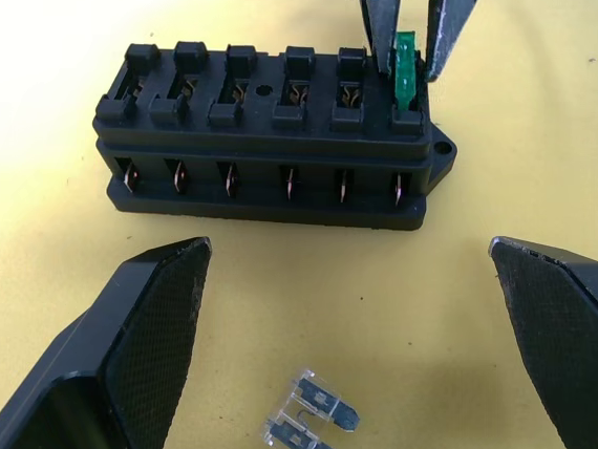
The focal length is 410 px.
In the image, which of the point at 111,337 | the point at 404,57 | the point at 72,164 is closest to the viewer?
the point at 111,337

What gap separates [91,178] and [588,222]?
0.15 meters

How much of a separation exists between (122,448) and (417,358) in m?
0.07

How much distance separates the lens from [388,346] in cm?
10.5

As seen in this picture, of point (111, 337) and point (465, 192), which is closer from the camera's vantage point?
point (111, 337)

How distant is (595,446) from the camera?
0.214 feet

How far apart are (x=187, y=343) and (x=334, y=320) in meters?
0.04

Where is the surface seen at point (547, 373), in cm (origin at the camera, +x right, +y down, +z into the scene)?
(4.7, 2.8, 7.8)

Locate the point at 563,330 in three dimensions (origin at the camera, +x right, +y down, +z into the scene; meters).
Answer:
(0.047, 0.019, 0.073)

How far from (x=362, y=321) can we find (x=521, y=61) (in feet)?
0.40

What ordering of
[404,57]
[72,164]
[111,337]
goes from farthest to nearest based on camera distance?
[72,164], [404,57], [111,337]

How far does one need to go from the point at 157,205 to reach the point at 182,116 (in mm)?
30

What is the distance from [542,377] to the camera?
7.9cm

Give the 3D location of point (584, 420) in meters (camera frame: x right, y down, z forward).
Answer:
(0.047, 0.032, 0.067)

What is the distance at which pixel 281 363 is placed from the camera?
0.346 feet

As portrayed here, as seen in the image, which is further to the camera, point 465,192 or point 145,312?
point 465,192

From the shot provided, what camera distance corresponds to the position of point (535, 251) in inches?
3.28

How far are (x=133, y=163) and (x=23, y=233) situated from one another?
0.141ft

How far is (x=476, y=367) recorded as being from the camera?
100mm

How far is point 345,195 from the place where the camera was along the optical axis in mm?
118

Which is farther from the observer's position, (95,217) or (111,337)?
(95,217)

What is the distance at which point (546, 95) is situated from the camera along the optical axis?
146 millimetres

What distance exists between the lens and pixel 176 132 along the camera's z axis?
0.359 feet
